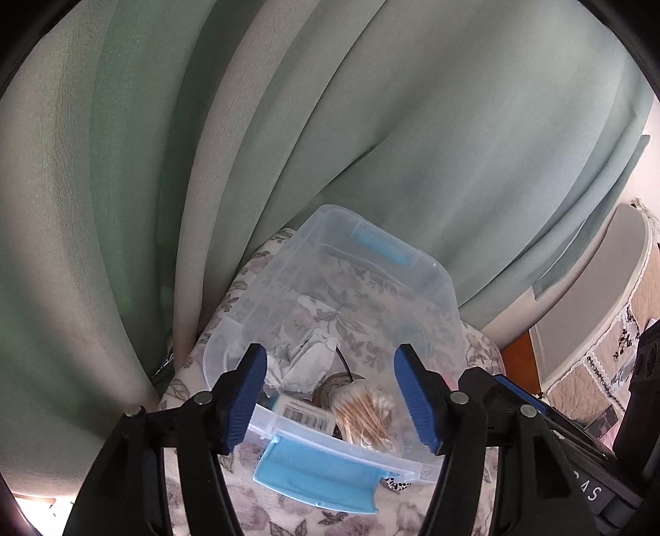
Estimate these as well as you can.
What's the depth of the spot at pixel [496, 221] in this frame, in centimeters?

Roughly 38.0 centimetres.

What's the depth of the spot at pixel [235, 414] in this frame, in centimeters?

Roughly 7.4 centimetres.

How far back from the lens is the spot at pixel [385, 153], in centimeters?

Roughly 35.6 centimetres.

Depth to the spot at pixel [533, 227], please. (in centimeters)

Roughly 34.9 centimetres.

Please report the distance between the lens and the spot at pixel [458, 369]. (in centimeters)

Roughly 20.8 centimetres.

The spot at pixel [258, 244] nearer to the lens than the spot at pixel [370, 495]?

No.

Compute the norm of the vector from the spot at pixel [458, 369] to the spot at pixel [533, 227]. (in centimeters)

Roughly 35.0 centimetres.

